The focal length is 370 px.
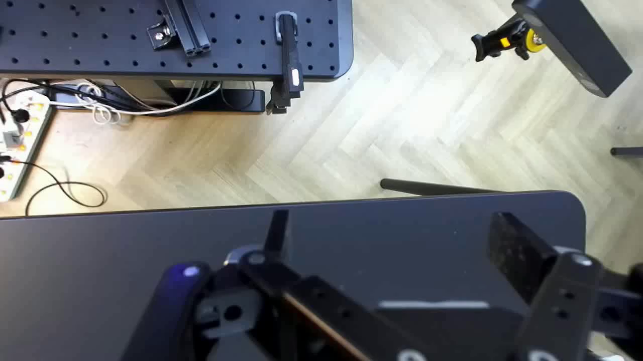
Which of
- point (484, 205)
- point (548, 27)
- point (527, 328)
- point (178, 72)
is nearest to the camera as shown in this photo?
point (527, 328)

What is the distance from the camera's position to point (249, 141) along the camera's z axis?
125.9cm

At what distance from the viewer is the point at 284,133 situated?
4.220ft

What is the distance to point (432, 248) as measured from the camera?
55.2 centimetres

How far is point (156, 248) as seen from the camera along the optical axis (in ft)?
1.50

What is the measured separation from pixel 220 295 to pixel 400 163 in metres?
1.33

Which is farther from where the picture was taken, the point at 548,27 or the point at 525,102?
the point at 525,102

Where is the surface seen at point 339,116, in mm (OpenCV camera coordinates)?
(58, -240, 1330)

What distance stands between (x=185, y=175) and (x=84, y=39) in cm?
82.4

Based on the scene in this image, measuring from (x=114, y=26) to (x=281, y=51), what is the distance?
19.5 cm

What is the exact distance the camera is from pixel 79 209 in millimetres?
1147

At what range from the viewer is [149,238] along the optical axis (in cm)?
45.6

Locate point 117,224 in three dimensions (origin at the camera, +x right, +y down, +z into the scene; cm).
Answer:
(-24.9, 5.1, 44.7)

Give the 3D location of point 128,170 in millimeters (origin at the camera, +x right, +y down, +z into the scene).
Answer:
(-620, -39, 1173)

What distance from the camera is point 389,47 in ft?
4.49

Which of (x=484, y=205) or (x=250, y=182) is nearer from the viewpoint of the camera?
(x=484, y=205)

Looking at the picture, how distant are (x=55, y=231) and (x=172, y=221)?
128mm

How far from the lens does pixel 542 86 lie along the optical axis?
60.06 inches

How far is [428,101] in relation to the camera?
1.41m

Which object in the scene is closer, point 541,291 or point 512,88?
point 541,291

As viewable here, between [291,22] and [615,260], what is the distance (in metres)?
1.92

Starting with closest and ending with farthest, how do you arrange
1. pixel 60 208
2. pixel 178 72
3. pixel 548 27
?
pixel 548 27 → pixel 178 72 → pixel 60 208

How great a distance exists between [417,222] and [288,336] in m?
0.47
